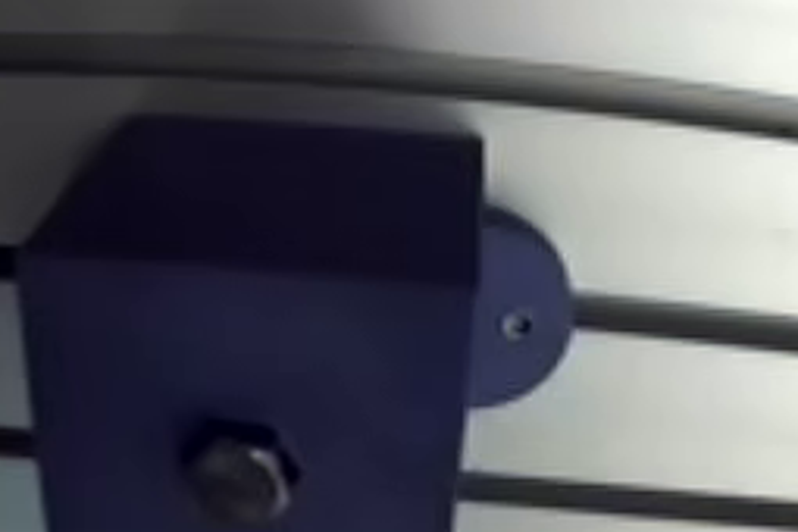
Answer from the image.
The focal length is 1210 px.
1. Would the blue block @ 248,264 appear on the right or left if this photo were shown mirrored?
right
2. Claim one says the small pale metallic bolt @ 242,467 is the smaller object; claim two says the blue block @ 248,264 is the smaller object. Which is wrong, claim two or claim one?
claim two
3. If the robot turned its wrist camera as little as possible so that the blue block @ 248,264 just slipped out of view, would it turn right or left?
right
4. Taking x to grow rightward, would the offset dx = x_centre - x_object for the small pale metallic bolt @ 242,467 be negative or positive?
positive
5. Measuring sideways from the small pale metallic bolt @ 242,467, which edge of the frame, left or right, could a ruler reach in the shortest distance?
left
